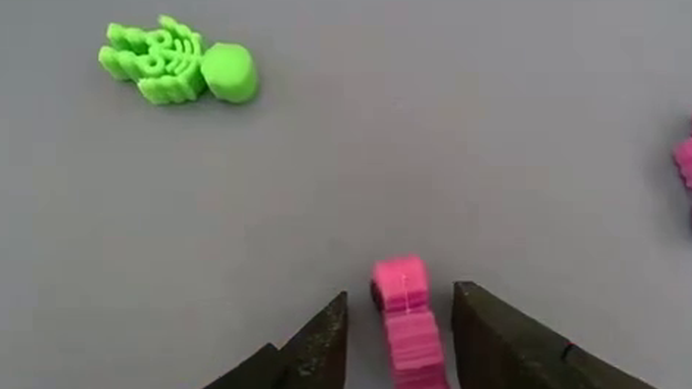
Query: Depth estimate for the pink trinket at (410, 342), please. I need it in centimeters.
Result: about 9.3 centimeters
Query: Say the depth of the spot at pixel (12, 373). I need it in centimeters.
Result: about 9.8 centimeters
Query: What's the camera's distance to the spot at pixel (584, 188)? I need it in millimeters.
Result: about 121 millimeters
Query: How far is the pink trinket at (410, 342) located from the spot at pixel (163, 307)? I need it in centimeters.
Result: about 5.5 centimeters
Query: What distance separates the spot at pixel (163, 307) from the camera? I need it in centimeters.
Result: about 10.5 centimeters
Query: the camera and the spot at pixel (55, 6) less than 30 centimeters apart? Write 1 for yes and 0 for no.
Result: 1
